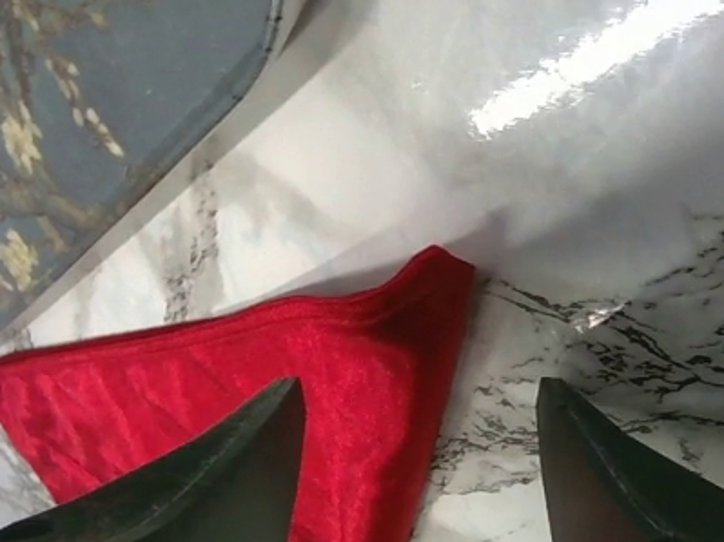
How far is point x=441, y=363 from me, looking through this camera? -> 16.1 centimeters.
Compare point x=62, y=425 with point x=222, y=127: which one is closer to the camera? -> Point x=222, y=127.
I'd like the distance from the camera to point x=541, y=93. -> 12.1 centimeters.
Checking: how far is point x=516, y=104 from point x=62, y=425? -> 36.2 centimeters.
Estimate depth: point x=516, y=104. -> 12.6 centimeters.
